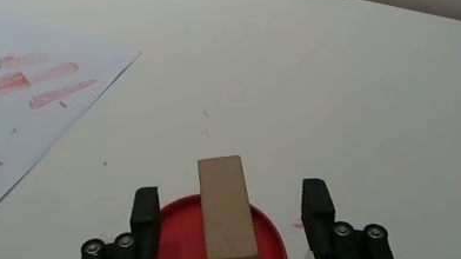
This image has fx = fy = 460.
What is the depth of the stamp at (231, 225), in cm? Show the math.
True size ≈ 1.6 cm
Edge pixels: (204, 229), (252, 223)
Size in pixels = √((252 - 204)² + (229 - 223)²) = 48 px
Distance = focal length · true size / size in pixels = 460 · 1.6 / 48 = 15.3 cm
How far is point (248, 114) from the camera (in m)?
0.28
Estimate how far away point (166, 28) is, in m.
0.34
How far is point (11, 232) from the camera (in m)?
0.21
